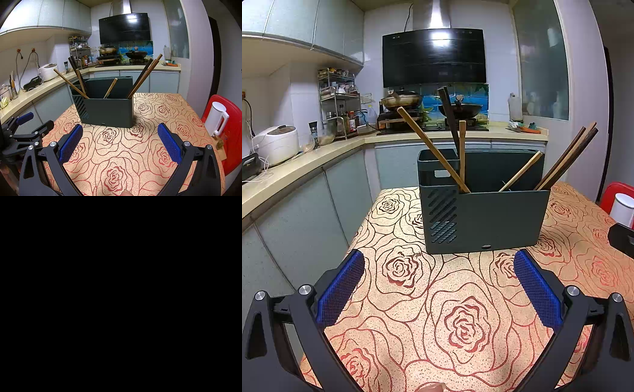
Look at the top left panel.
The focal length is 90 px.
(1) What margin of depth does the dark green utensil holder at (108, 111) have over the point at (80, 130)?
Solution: My estimate is 19.0 centimetres.
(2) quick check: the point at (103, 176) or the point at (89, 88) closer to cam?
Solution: It looks like the point at (103, 176) is nearer.
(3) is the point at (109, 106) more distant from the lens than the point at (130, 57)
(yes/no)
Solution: no
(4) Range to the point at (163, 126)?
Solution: Somewhere near 9.7 centimetres.
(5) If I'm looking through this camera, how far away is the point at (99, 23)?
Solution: It's about 119.3 centimetres away.
